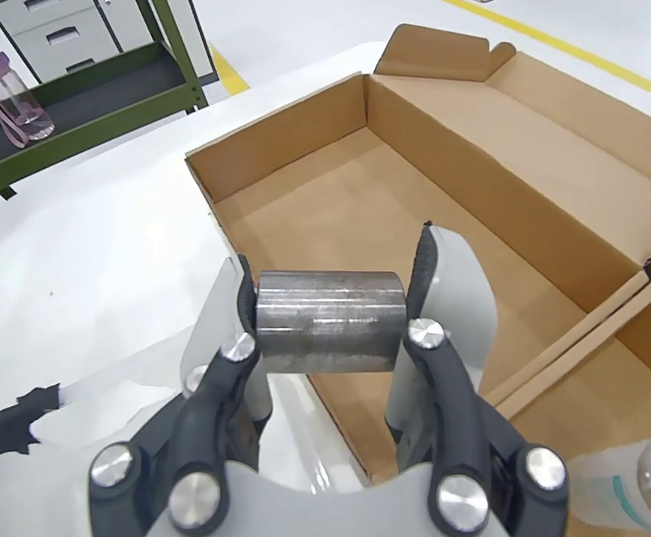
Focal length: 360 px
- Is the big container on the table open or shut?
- Open
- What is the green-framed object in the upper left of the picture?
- It is a green cart or rack with a dark shelf.
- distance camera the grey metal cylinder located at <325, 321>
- roughly 11.1 cm
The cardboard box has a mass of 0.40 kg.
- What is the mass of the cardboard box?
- 0.40 kg
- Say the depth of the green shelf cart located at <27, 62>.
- roughly 140.0 cm
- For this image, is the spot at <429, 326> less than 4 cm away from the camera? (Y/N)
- N
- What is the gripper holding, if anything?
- A grey metal cylinder
